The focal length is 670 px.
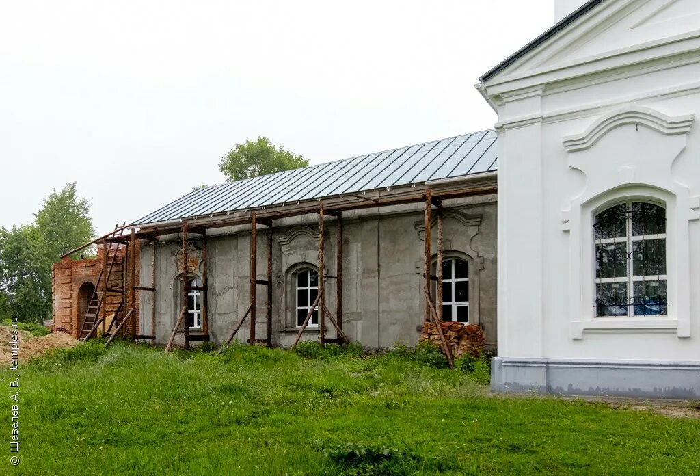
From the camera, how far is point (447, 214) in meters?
14.0

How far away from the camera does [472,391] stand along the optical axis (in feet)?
30.7

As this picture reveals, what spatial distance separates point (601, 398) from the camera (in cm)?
876

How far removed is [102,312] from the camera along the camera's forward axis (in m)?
18.6

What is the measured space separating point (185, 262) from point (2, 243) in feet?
84.3

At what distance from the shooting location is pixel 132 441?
7.27m

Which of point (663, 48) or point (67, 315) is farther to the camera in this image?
point (67, 315)

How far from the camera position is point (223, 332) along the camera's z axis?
17.5m

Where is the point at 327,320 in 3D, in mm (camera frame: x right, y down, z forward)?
(-531, 1911, 15625)

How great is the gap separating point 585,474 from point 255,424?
382 cm

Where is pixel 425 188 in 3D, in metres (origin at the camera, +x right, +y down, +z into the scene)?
(1.62, -1.06, 14.46)

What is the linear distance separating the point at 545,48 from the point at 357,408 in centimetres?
574

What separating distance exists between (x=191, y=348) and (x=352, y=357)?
18.1 ft

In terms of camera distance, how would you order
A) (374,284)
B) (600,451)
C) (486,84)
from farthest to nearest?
(374,284) > (486,84) > (600,451)

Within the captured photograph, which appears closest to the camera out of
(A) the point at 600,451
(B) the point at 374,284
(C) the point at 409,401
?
(A) the point at 600,451

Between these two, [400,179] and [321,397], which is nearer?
[321,397]

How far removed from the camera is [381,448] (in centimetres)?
605

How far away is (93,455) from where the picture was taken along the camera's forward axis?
268 inches

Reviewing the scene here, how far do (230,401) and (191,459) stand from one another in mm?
2407

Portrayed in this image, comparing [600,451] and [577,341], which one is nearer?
[600,451]

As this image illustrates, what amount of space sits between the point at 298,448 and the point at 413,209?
28.6 feet

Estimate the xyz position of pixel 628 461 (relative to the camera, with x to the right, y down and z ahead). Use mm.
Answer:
(2392, 1923, 5785)

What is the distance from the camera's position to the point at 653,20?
9.14m
